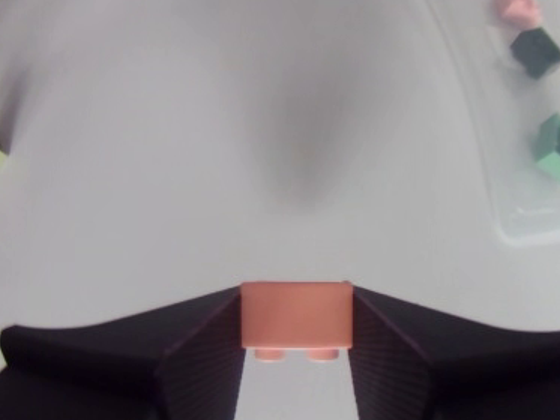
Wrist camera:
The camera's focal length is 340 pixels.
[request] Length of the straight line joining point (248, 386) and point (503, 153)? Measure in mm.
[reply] 187 mm
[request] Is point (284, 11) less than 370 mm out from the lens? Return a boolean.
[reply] true
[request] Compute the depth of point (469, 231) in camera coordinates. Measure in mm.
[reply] 158 mm
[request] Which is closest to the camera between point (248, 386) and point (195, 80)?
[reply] point (248, 386)
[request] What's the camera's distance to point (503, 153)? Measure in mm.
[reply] 168 mm
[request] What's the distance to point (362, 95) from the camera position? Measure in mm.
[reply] 176 mm
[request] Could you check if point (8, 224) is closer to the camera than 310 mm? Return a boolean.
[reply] true
